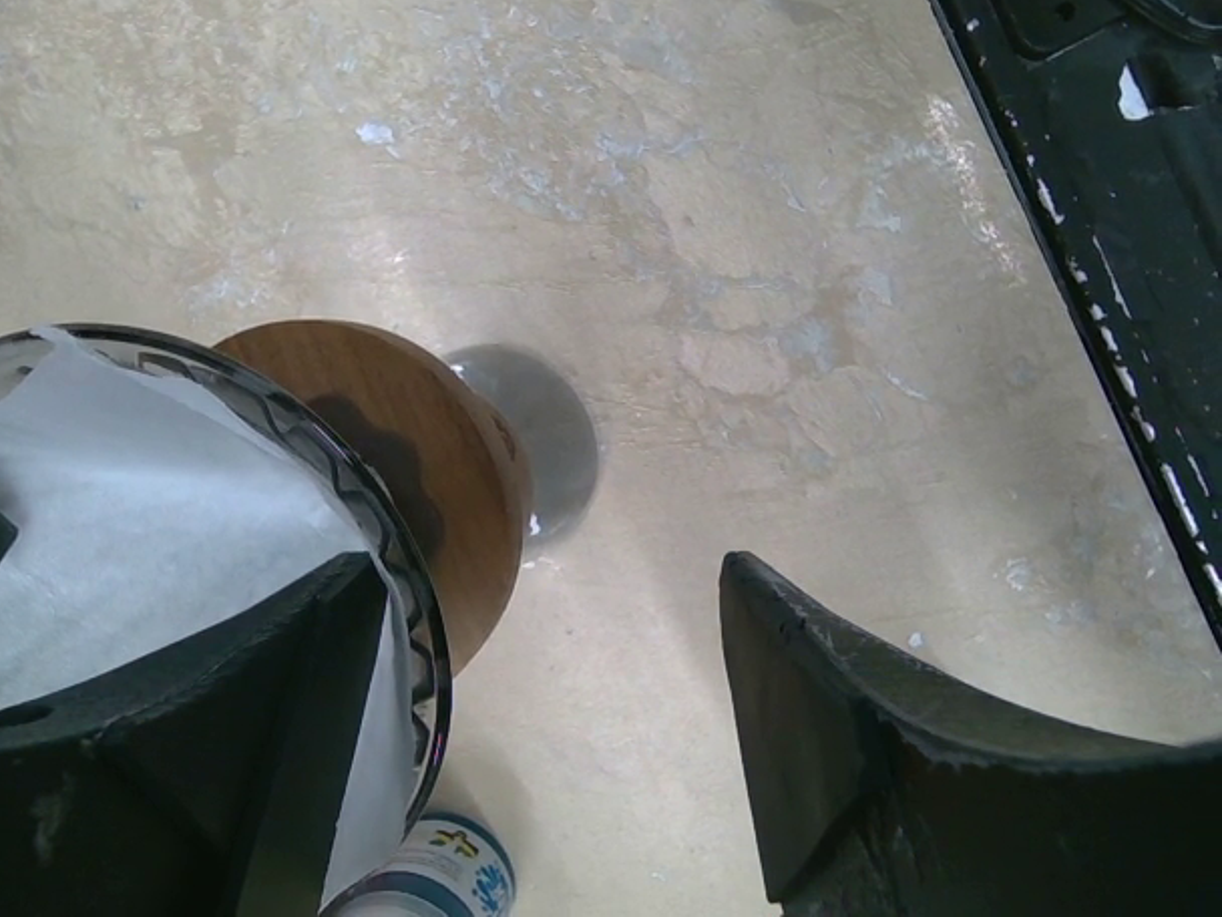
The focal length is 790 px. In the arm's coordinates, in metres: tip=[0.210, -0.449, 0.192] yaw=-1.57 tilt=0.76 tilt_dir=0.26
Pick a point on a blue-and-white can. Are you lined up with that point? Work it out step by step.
Blue-and-white can: pixel (451, 871)
Going straight down, the gripper lands at: (665, 460)
Error right in the image ~ -0.083 m
Error up in the image ~ -0.171 m
Image right, in the arm's axes = (cos(yaw), sin(yaw)) = (cos(-1.57), sin(-1.57)) = (0.001, -1.000)
Image up, in the arm's axes = (-sin(yaw), cos(yaw)) = (1.000, 0.001)
Move = error right * image right + error up * image up = -0.083 * (0.001, -1.000) + (-0.171) * (1.000, 0.001) = (-0.171, 0.083) m
Goal = tip + move = (0.210, -0.449) + (-0.171, 0.083) = (0.039, -0.366) m
Length of the move = sqrt((-0.171)**2 + 0.083**2) = 0.190 m
Lined up (within 0.02 m)? 0.190 >= 0.02, so no
